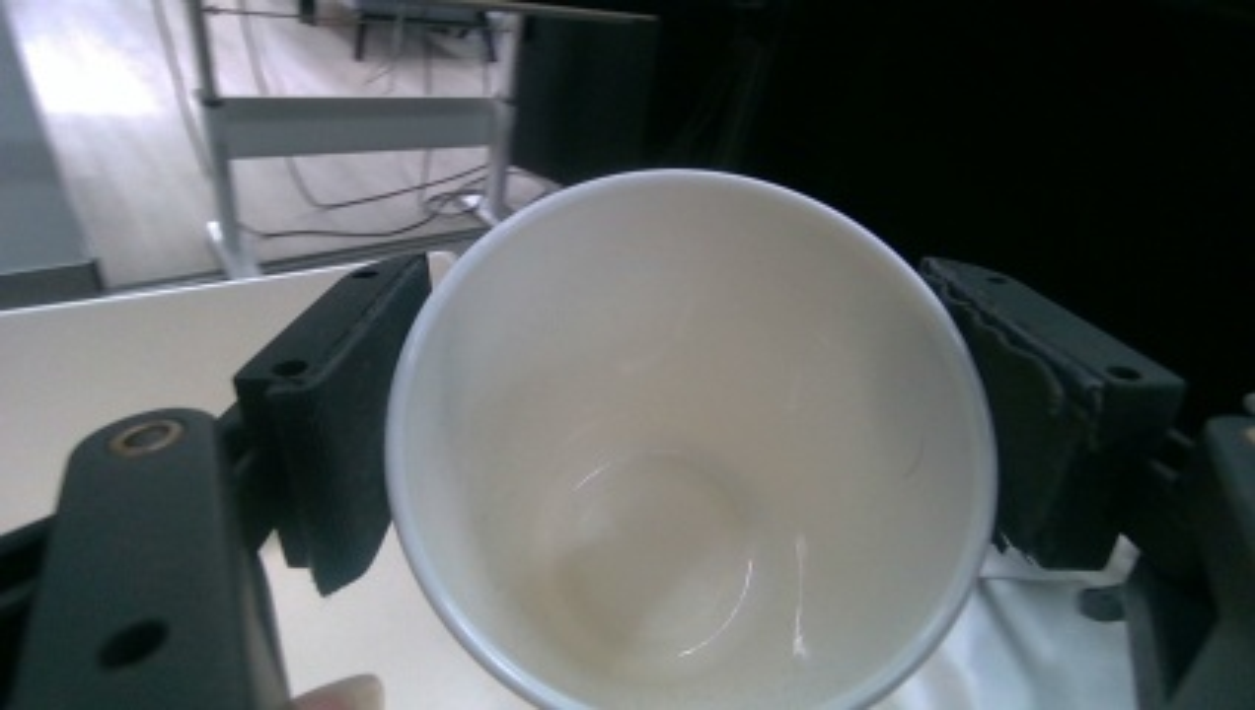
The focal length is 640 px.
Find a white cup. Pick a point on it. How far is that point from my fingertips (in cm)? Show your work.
Where the fingertips would meet: at (656, 327), depth ≈ 10.8 cm
White cup: at (688, 445), depth ≈ 12.9 cm
Ahead = object depth - fingertip depth = 12.9 - 10.8 = 2.1 cm
Right of the fingertips ≈ 0.7 cm
Down from the fingertips ≈ 2.3 cm
Straight-line distance = √(ahead² + right² + down²) = √(2.1² + 0.7² + 2.3²) = 3.2 cm
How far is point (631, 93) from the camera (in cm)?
178.7
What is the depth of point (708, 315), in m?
0.113
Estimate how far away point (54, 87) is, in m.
2.077
